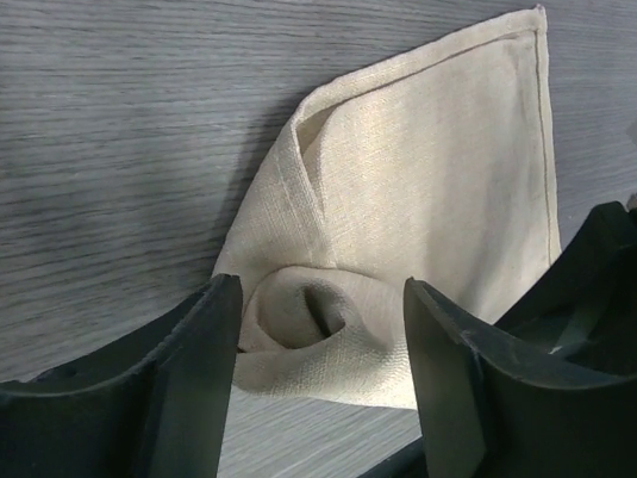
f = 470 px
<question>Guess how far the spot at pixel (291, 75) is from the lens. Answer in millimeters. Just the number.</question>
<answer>168</answer>
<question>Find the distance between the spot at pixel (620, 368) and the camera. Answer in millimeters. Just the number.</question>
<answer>170</answer>
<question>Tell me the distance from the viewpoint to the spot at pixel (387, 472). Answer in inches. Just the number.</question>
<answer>11</answer>
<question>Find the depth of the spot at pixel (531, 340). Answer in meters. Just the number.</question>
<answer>0.22</answer>
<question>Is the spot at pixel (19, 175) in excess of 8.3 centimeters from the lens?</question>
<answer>yes</answer>
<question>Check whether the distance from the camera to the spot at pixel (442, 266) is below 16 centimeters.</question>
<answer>no</answer>
